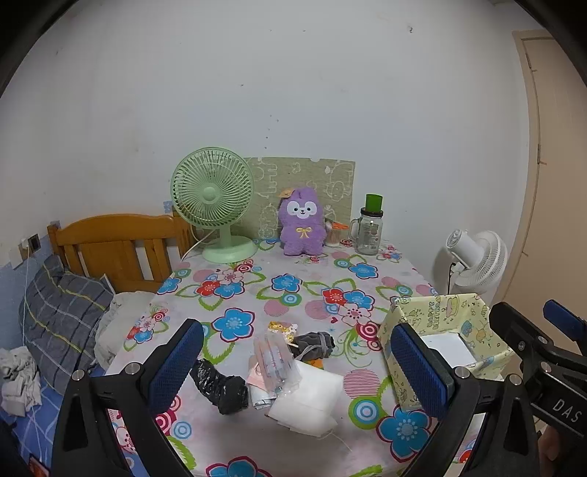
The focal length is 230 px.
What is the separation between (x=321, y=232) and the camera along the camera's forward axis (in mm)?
698

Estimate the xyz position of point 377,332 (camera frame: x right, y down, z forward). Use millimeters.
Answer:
(157, 146, 399)

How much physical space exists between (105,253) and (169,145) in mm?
569

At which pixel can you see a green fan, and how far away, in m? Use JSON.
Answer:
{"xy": [217, 206], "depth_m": 0.526}

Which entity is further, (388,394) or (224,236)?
(224,236)

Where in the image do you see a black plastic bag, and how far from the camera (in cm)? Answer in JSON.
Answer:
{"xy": [220, 389], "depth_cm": 24.9}

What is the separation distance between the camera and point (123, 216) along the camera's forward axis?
0.691m

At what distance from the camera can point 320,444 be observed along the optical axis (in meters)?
0.209

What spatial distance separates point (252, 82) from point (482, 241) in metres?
1.051

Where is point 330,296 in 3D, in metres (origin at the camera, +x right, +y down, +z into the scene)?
(0.078, 0.091, 0.507)

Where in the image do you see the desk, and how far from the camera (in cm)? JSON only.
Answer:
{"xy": [294, 272], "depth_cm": 60.0}

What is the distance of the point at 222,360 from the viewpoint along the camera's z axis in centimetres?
33.4

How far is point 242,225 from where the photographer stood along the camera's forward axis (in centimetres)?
79.1

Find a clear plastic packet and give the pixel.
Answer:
(275, 363)

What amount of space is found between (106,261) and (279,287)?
86.0cm

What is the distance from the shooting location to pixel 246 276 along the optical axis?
577mm

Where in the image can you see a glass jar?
[369, 231]

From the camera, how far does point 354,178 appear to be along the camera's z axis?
0.739 m

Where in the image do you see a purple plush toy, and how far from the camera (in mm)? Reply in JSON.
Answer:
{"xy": [303, 222], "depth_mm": 673}

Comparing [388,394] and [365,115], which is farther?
[365,115]

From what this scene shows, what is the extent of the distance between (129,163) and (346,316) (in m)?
0.906

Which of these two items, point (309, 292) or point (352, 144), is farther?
point (352, 144)

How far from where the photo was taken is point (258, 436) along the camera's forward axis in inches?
8.61
